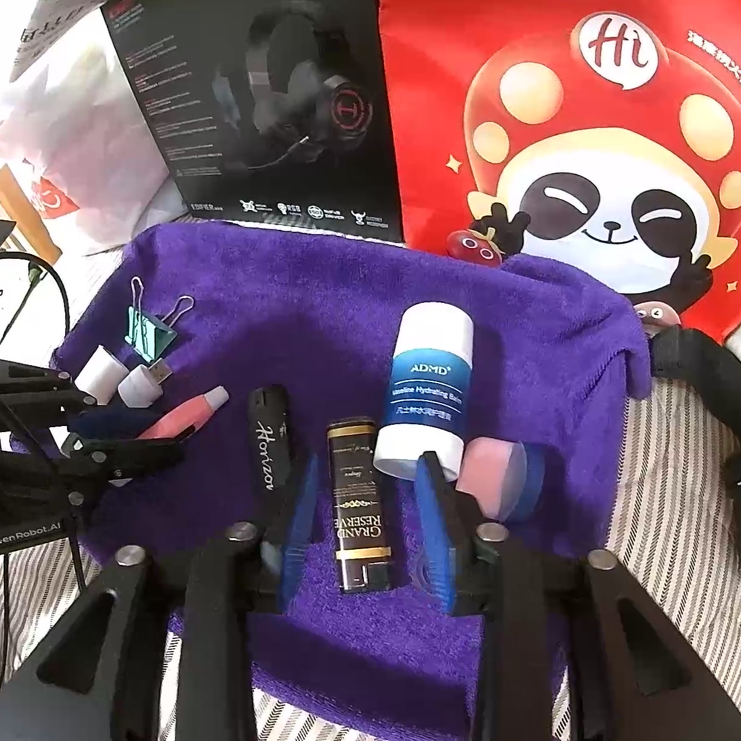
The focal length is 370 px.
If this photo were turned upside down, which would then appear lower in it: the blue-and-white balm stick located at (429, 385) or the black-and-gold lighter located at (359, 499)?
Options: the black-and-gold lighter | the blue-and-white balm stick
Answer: the blue-and-white balm stick
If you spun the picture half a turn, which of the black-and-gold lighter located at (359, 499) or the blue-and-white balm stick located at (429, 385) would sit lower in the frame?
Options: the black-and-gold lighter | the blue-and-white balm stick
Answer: the blue-and-white balm stick
